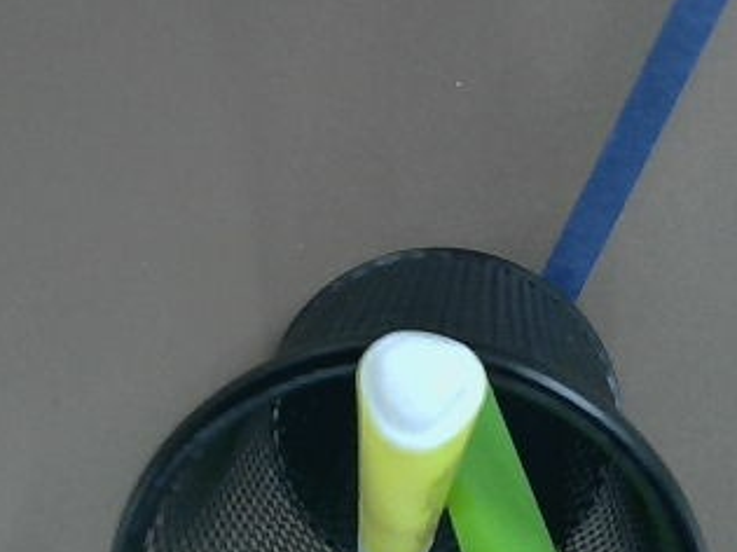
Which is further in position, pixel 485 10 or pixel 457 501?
pixel 485 10

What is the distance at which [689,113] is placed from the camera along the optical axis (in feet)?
0.757

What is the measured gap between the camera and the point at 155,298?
252 mm

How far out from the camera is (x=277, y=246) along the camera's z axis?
24.6 cm

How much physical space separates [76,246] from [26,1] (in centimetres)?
5.4

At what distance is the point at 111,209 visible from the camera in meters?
0.249

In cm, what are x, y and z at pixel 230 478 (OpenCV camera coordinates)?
(-2.7, 4.0, 21.6)

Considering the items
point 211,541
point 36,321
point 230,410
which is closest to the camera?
point 230,410

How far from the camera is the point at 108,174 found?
0.248m

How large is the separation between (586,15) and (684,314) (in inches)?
2.73

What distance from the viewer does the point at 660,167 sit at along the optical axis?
9.19 inches

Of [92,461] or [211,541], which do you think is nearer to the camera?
[211,541]

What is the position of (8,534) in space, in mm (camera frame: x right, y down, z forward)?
(-88, 63, 268)

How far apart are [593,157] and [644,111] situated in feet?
0.048

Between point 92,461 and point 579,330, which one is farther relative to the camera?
point 92,461

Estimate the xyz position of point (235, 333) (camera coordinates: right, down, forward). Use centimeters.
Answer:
(-3.1, 1.3, 25.2)

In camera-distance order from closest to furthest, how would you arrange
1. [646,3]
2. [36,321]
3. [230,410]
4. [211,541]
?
[230,410] → [211,541] → [646,3] → [36,321]

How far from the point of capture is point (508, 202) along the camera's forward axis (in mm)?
239

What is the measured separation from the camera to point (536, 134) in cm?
23.5

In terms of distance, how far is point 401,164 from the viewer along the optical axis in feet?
0.786

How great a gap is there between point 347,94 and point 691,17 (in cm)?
7.5

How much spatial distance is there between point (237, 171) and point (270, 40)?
0.030 m

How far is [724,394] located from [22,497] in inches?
6.65
